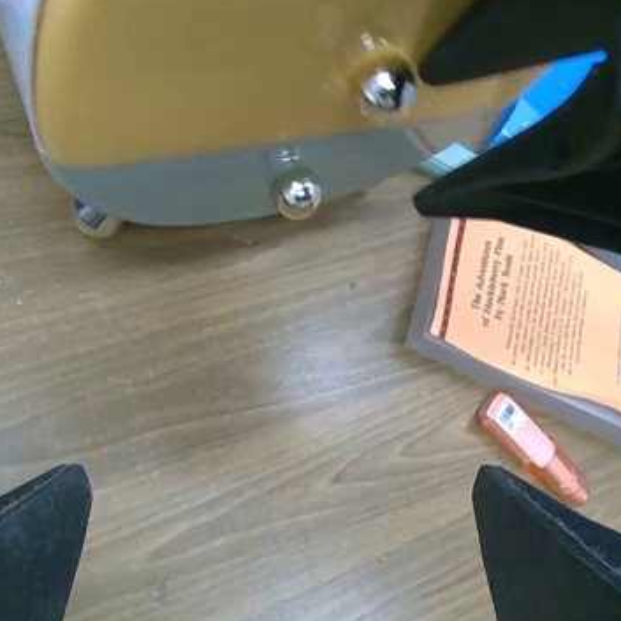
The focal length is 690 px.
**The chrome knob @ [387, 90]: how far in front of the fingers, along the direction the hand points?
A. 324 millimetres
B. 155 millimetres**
B

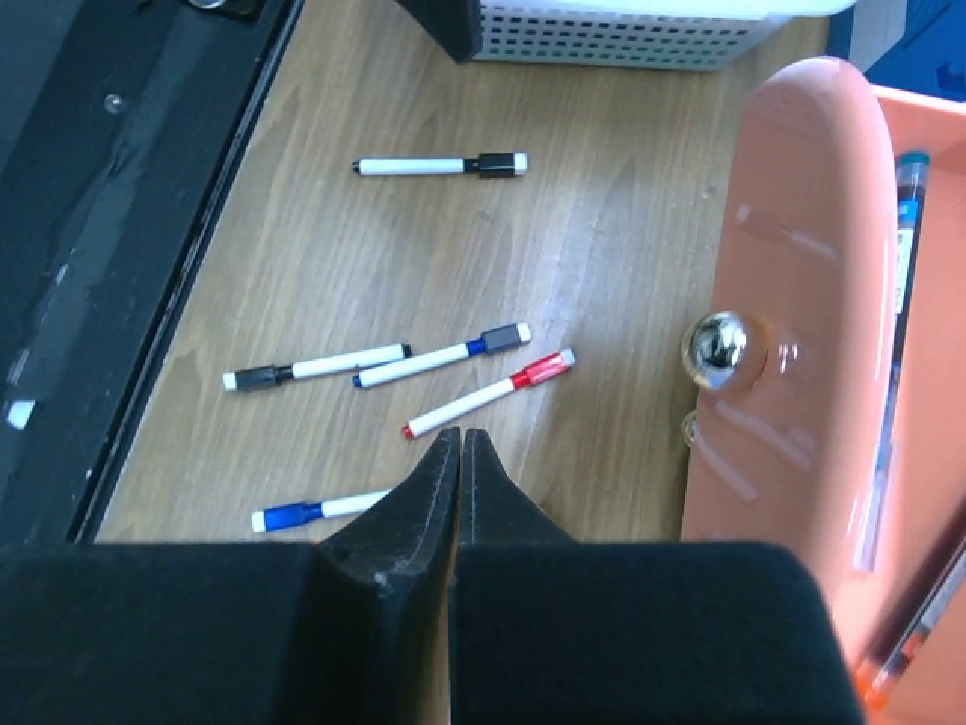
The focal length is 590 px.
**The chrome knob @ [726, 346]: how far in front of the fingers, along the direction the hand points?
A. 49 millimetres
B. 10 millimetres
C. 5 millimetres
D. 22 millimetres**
D

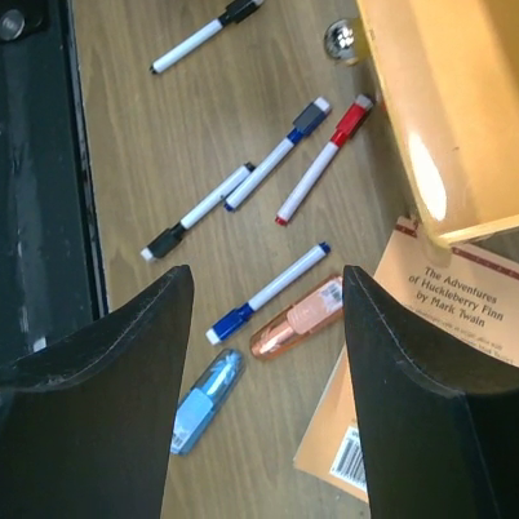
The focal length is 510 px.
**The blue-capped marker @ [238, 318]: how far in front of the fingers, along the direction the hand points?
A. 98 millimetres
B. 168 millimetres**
A

